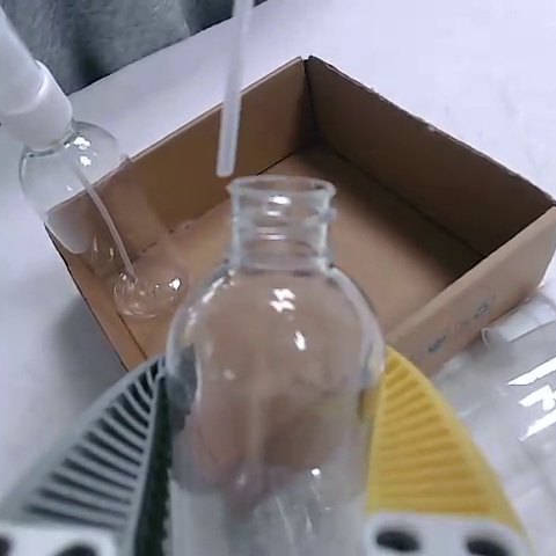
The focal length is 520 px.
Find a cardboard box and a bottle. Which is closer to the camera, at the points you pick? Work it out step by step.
Cardboard box: at (446, 238), depth ≈ 25.7 cm
Bottle: at (72, 162), depth ≈ 18.2 cm
Depths: 18.2 < 25.7
Closer to the camera: bottle
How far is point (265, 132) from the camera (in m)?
0.285
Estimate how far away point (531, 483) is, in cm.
18.8
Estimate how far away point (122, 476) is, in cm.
8.8
